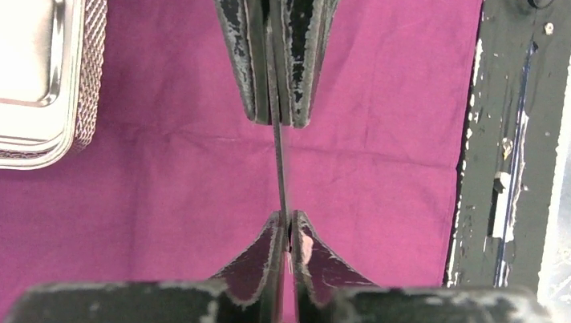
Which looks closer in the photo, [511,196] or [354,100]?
[354,100]

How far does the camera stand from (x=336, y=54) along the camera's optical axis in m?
0.318

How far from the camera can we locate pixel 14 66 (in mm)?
268

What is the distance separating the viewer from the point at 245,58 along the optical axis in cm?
6.9

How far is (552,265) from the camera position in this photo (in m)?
0.376

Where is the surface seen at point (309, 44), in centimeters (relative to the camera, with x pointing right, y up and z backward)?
(0.5, 2.3, -6.8)

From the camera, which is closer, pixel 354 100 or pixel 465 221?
pixel 354 100

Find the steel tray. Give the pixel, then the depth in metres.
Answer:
(91,62), 0.247 metres

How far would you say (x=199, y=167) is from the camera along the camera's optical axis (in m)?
0.301

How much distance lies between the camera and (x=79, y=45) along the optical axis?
22.1cm

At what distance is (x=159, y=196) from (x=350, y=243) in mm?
180

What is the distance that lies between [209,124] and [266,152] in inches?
2.16

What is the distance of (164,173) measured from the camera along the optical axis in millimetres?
296

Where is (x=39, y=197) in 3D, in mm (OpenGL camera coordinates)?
(-198, -29, -280)

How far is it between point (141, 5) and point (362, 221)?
26.9 centimetres

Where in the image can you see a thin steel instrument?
(281, 166)

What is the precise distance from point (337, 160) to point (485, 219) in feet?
0.584

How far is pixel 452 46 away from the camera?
1.115ft

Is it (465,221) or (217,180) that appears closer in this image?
(217,180)
